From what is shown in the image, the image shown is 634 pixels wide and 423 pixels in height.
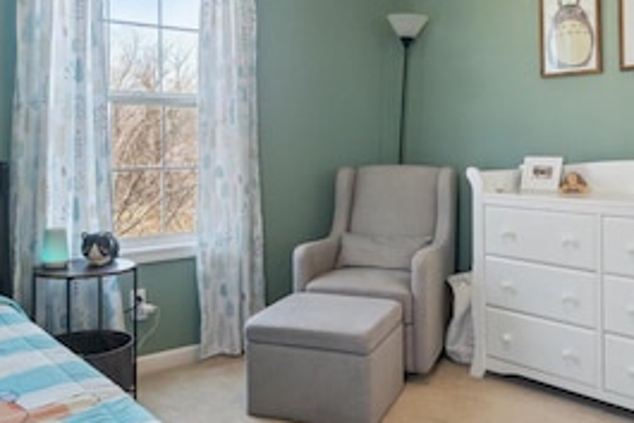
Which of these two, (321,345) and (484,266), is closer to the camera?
(321,345)

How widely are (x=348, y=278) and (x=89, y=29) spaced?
5.69 feet

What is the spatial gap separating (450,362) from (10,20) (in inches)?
106

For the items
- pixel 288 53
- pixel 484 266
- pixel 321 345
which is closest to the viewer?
pixel 321 345

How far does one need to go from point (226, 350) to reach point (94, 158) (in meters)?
1.25

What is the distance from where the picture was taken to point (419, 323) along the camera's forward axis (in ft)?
10.1

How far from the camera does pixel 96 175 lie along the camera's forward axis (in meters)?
3.07

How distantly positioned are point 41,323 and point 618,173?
2.74 meters

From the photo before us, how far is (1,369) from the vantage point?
5.72 ft

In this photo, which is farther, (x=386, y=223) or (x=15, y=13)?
(x=386, y=223)

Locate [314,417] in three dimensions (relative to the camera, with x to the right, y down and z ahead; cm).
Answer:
(0, 82, 270)

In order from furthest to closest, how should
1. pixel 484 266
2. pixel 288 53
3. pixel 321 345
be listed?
pixel 288 53, pixel 484 266, pixel 321 345

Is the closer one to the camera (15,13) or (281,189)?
(15,13)

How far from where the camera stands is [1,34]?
2848 mm

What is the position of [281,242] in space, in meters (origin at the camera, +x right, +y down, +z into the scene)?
(-0.20, 0.17, 3.81)

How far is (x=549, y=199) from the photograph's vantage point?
2843 mm

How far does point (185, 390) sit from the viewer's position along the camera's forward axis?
10.2ft

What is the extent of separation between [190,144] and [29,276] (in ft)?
3.46

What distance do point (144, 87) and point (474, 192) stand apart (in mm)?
1794

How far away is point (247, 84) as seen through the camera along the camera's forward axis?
350 centimetres

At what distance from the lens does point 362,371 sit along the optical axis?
2.59m

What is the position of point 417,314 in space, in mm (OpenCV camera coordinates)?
(490, 478, 3084)

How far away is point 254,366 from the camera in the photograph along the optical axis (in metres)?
2.77
